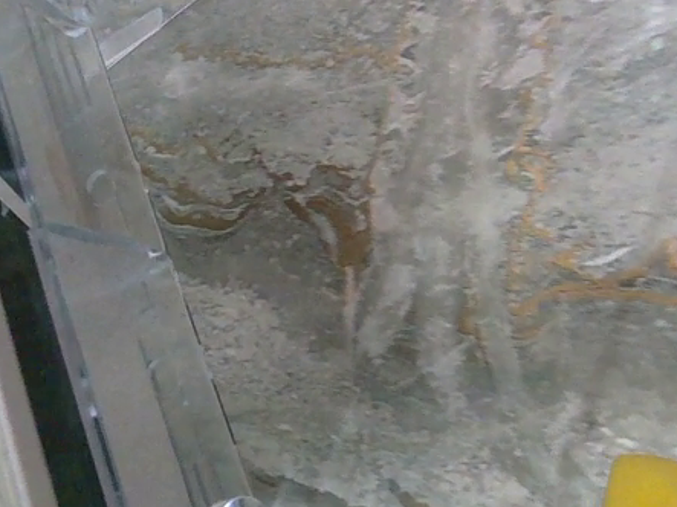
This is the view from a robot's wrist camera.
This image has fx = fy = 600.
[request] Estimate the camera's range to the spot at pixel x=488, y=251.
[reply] 14.7 centimeters
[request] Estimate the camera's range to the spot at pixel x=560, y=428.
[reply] 13.7 centimeters
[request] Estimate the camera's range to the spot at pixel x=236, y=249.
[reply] 17.6 centimeters
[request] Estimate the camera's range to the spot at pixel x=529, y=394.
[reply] 14.1 centimeters
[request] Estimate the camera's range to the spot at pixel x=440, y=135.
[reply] 15.4 centimeters
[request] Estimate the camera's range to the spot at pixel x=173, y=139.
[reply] 18.8 centimeters
